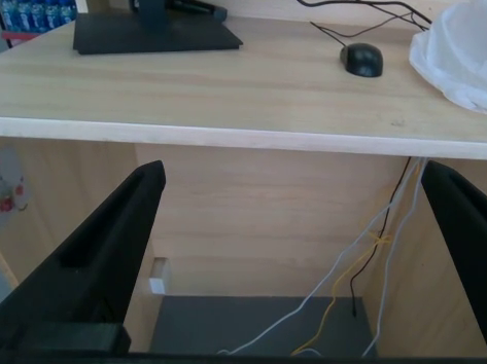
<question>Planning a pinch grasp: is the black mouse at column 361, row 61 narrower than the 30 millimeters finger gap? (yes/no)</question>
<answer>No.</answer>
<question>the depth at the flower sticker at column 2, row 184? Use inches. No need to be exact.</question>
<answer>17 inches from the camera.</answer>
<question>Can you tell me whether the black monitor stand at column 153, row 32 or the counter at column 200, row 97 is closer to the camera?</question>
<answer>Pretty sure it's the counter.</answer>
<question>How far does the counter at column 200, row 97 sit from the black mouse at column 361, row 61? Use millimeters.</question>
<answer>That's roughly 231 millimeters.</answer>
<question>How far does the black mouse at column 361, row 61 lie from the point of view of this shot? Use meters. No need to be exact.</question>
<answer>About 0.45 meters.</answer>
